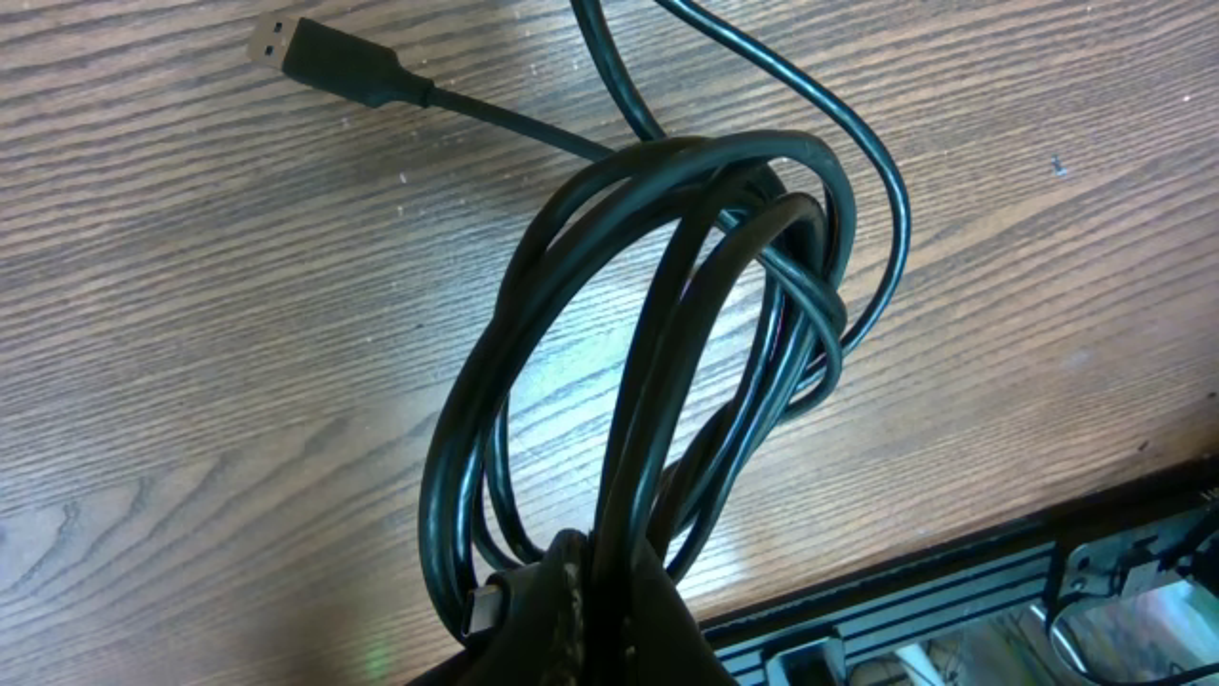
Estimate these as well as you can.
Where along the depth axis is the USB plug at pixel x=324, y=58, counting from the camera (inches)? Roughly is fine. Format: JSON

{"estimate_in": 7}

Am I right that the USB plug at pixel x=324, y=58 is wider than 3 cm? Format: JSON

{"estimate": false}

